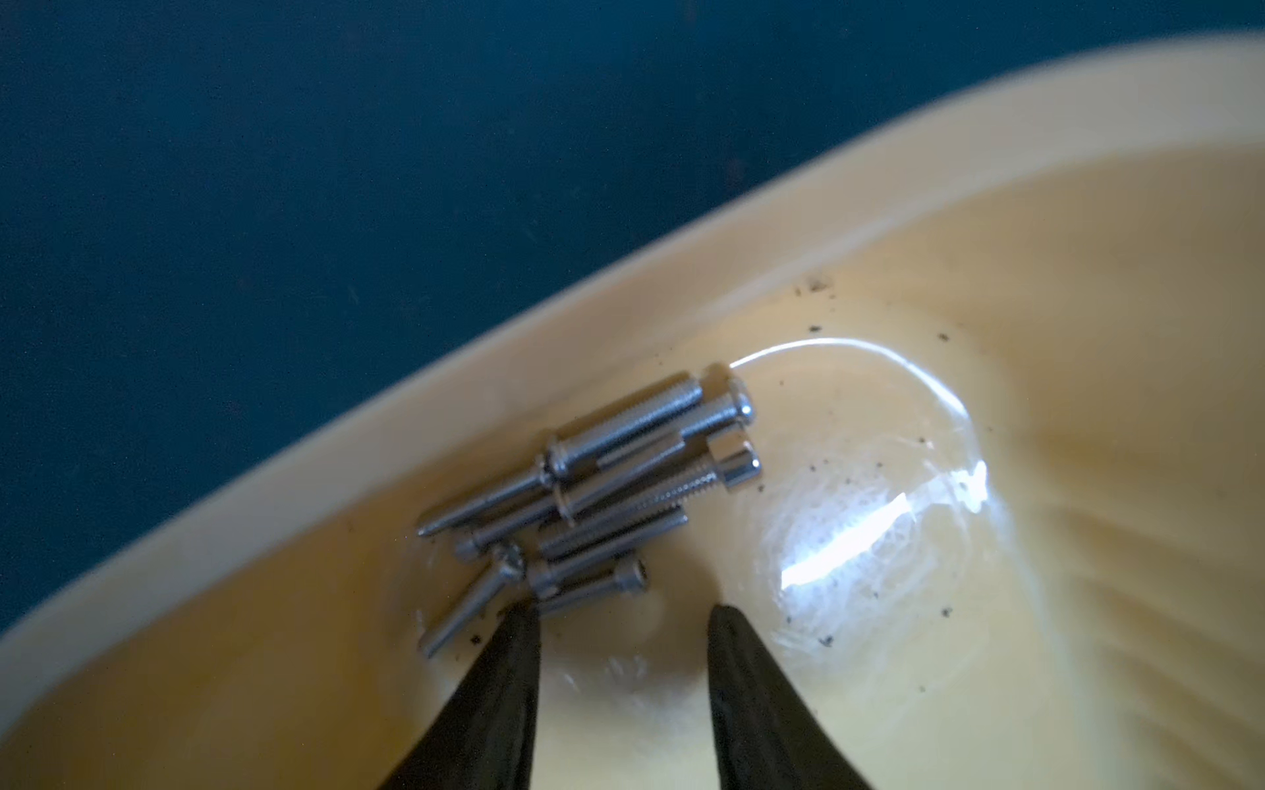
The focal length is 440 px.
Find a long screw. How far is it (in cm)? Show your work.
Location: (547, 574)
Opposite edges: (529, 585), (685, 513)
Apparent size = √((685 − 529)² + (585 − 513)²) = 172 px
Physical size ≈ 3.6 cm
Distance = focal length × physical size / apparent size = 440 × 3.6 / 172 = 9.2 cm
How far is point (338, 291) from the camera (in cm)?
9.6
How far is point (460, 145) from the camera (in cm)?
8.9
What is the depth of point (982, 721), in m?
0.10
